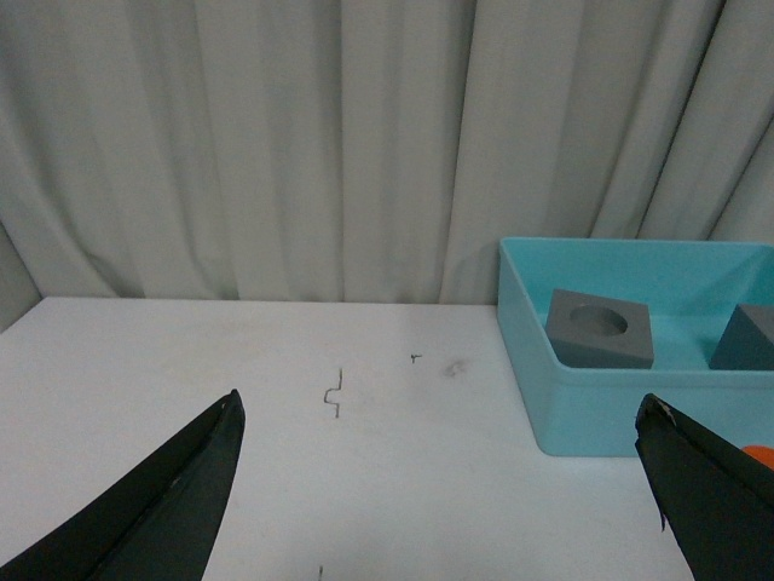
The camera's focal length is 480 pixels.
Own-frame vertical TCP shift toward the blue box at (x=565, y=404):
down
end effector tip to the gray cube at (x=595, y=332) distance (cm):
38.3
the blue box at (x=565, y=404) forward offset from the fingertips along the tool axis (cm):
20.0
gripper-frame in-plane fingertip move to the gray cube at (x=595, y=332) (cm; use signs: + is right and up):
[18.2, -17.7]
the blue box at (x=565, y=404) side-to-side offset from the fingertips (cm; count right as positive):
12.8
